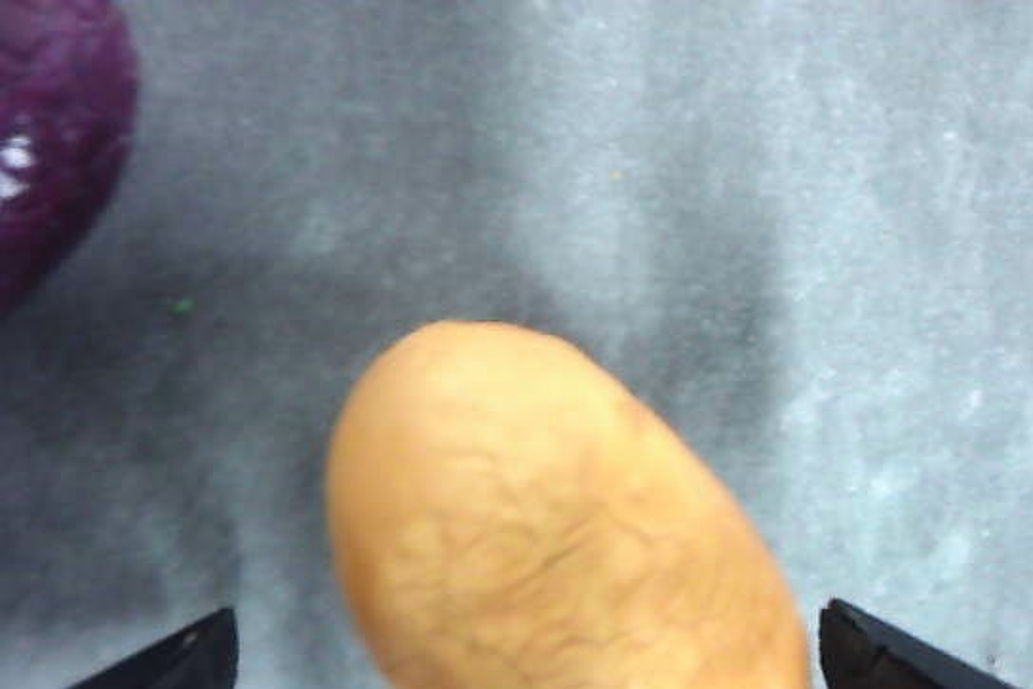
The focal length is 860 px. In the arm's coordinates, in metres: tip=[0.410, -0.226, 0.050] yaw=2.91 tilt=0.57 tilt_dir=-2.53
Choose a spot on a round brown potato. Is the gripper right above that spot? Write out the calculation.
Round brown potato: pixel (565, 598)
Going straight down, the gripper lands at: (531, 632)
Gap right in the image: about -0.005 m, after correcting for the viewing angle (in raw pixels, the point is right of the landing spot)
Gap up in the image: about 0.007 m
Image right, in the arm's axes = (cos(yaw), sin(yaw)) = (cos(2.91), sin(2.91)) = (-0.973, 0.230)
Image up, in the arm's axes = (-sin(yaw), cos(yaw)) = (-0.230, -0.973)
Move = gap right * image right + gap up * image up = -0.005 * (-0.973, 0.230) + 0.007 * (-0.230, -0.973) = (0.003, -0.008) m
Target = tip + move = (0.410, -0.226) + (0.003, -0.008) = (0.413, -0.234) m
Distance to move = sqrt(0.003^2 + (-0.008)^2) = 0.009 m
Lined up (within 0.02 m)? 0.009 < 0.02, so yes
